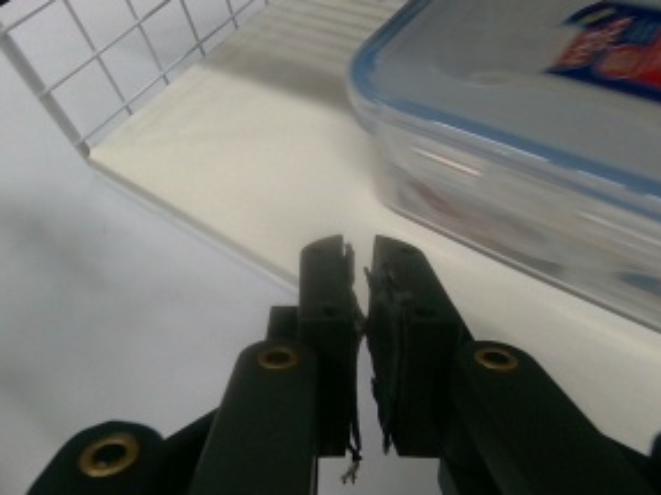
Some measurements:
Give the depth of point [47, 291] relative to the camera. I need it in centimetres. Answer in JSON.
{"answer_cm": 19.3}
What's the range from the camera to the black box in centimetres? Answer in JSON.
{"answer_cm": null}
